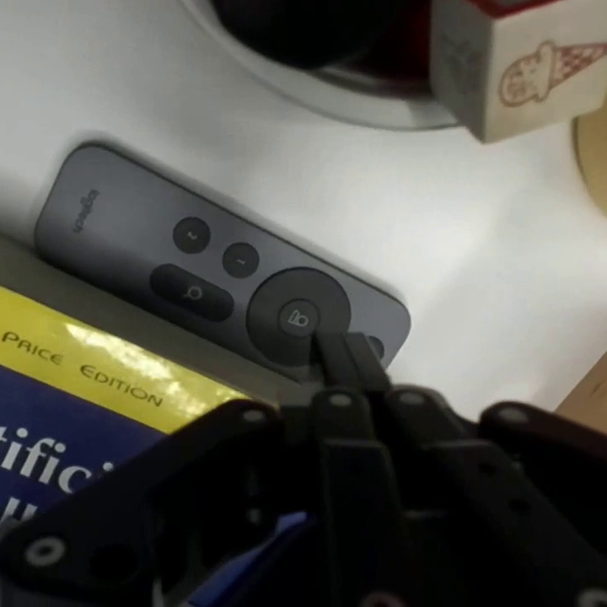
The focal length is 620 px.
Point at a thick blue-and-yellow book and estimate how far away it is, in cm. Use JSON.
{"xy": [6, 400], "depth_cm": 19.4}
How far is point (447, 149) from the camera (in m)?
0.220
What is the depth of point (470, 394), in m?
0.253
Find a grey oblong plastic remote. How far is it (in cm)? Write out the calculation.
Location: (217, 262)
Opposite edges: (192, 331), (249, 221)
Span in the image = sqrt((249 - 192)^2 + (331 - 221)^2) = 124 px
Actual span ≈ 4.5 cm
Distance = focal length * actual span / span in the image = 620 * 4.5 / 124 = 22.5 cm
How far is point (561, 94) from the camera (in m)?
0.137
